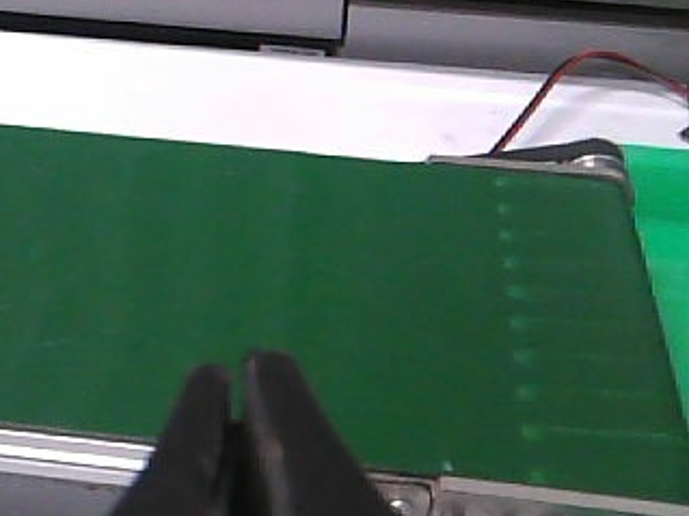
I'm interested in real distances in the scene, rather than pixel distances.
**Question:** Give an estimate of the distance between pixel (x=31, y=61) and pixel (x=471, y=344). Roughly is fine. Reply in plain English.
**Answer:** The real-world distance between pixel (x=31, y=61) and pixel (x=471, y=344) is approximately 31cm.

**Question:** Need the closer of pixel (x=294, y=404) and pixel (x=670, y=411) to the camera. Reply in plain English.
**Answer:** From the camera's viewpoint, the closer of pixel (x=294, y=404) and pixel (x=670, y=411) is pixel (x=294, y=404).

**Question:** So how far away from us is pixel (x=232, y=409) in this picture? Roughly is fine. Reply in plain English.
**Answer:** Pixel (x=232, y=409) appears at a camera distance of 11cm.

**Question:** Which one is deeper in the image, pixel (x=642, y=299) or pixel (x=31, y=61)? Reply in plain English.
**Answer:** Given pixel (x=31, y=61) and pixel (x=642, y=299), the farther one from the lens is pixel (x=31, y=61).

